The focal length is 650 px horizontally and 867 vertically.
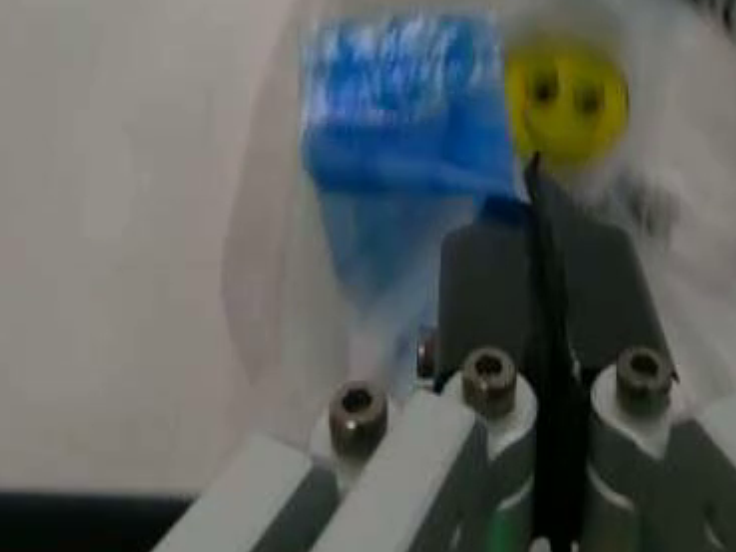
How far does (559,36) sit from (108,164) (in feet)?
0.996

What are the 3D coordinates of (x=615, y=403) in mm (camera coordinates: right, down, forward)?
(34, 13, 87)

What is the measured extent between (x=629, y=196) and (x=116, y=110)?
35.2cm

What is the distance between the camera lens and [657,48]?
0.409 metres

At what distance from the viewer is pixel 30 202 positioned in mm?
457

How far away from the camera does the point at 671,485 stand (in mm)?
80

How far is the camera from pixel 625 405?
0.086 meters

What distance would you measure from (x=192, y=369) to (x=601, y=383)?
45.0cm

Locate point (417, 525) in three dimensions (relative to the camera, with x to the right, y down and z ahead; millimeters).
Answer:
(5, 19, 69)

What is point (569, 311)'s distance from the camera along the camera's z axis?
100 mm

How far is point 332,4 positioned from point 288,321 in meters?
0.175

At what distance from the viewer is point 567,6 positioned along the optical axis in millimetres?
397

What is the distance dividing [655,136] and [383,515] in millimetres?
427

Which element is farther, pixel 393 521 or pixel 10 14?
pixel 10 14

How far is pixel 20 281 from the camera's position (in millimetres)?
478

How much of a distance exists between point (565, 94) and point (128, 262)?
0.310 m

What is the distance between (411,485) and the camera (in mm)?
73

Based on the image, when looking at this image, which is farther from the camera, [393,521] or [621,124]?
[621,124]

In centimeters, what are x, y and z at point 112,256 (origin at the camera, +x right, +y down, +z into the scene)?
(-17.1, -1.2, 47.3)

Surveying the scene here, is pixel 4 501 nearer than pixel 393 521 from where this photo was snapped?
No

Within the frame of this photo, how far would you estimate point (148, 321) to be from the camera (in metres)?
0.490
